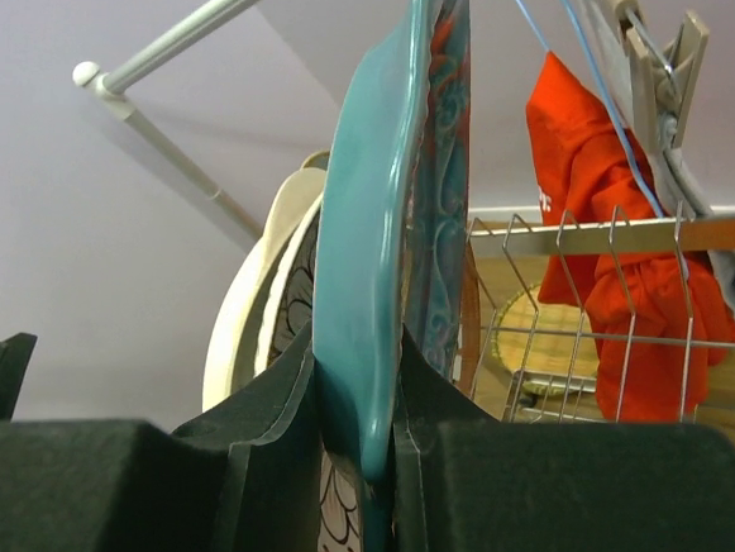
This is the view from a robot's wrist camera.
In the comparison between the spot at <437, 271> and the spot at <133, 499>, the closer to the camera is the spot at <133, 499>.
In this photo, of the spot at <23, 31> and the spot at <625, 294>, the one closer to the camera is the spot at <625, 294>.
The spot at <118, 361> lies at roughly 63.9 centimetres from the camera.
